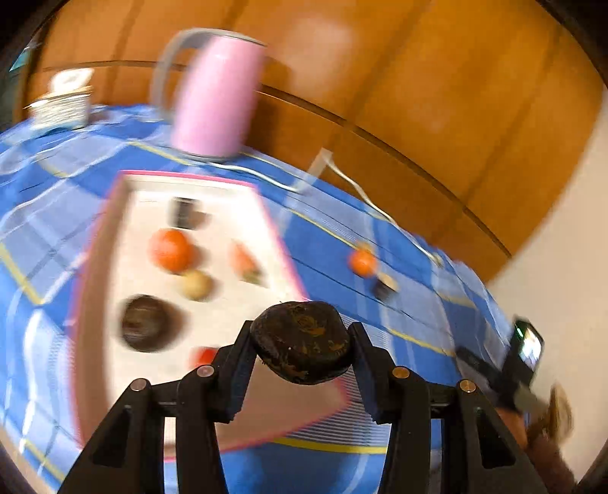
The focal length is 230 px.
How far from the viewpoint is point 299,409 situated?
0.16m

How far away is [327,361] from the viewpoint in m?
0.09

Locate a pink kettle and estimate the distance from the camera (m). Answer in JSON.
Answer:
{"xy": [215, 91], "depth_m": 0.278}

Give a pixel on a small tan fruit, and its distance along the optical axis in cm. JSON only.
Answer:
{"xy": [195, 285], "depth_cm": 17.8}

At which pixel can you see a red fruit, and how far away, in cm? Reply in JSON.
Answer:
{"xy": [203, 357], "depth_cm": 14.1}

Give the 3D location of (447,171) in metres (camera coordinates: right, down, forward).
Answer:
(0.384, -0.245, 0.494)

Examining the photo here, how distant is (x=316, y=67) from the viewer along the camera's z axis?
384mm

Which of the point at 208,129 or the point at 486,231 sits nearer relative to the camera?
the point at 208,129

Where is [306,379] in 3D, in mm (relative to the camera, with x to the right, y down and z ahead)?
(2, 50, 91)

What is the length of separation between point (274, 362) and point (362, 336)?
0.134 feet

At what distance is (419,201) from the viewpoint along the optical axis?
1.841 feet

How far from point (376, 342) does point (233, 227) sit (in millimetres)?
222

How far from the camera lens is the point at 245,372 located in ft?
0.28

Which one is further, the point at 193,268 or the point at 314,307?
the point at 193,268

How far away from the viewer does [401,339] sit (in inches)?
11.19

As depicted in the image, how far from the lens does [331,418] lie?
0.550 ft

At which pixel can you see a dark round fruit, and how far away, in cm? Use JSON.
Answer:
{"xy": [144, 323], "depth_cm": 13.0}

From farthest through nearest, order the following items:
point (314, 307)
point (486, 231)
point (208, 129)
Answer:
point (486, 231) → point (208, 129) → point (314, 307)

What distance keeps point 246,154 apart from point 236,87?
177mm

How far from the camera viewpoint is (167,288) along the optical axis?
182 mm

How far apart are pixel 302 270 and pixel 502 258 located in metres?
0.82
